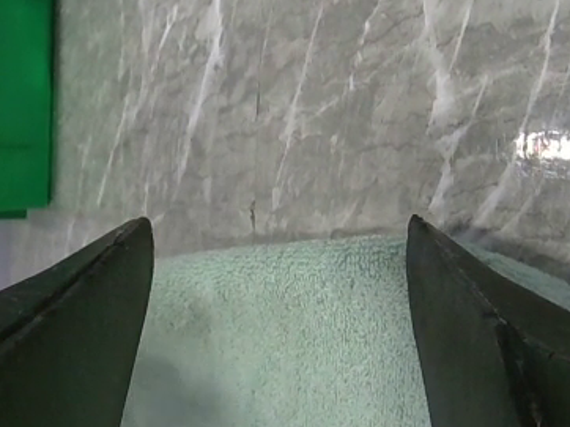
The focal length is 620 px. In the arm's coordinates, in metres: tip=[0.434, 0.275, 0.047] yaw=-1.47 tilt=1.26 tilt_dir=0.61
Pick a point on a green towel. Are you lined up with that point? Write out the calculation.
Green towel: at (277, 423)
Where the gripper would land if lowered straight down: (379, 236)
Gap right in the image ≈ -0.052 m
Gap up in the image ≈ -0.062 m
Image right, in the arm's axes = (cos(yaw), sin(yaw)) = (cos(-1.47), sin(-1.47)) = (0.101, -0.995)
Image up, in the arm's axes = (-sin(yaw), cos(yaw)) = (0.995, 0.101)
Move = gap right × image right + gap up × image up = -0.052 × (0.101, -0.995) + (-0.062) × (0.995, 0.101) = (-0.067, 0.045) m
New position = tip + move = (0.434, 0.275) + (-0.067, 0.045) = (0.367, 0.320) m
Length of the move = √((-0.067)² + 0.045²) = 0.081 m
Lined up (within 0.02 m)? 0.081 ≥ 0.02, so no
